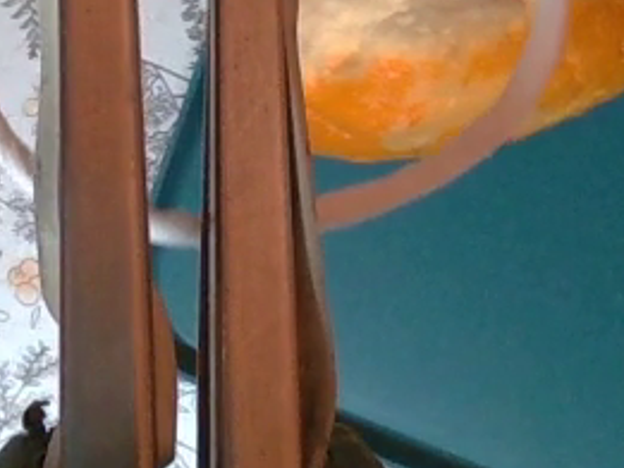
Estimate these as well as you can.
Depth to the spot at pixel (438, 46), please.
Answer: 10.7 inches.
does the spot at pixel (417, 63) sit further than 26 inches away from the lens
Answer: No.
how far is it the spot at pixel (170, 199) to the spot at pixel (479, 111)
Answer: 4.5 inches.
What's the camera depth reading for the spot at pixel (276, 10)?
Answer: 3.5 inches.
Work out how far the spot at pixel (276, 10) is from the spot at pixel (388, 292).
Answer: 9.8 inches.
Find the distance between the spot at pixel (268, 388) and the camera.
Answer: 3.1 inches.
How far is the spot at pixel (170, 199) from where the picture was taken?
Answer: 13.2 inches.
Compare the depth of the spot at pixel (388, 292) and the spot at pixel (479, 111); which is closer to the camera?
Answer: The spot at pixel (479, 111).
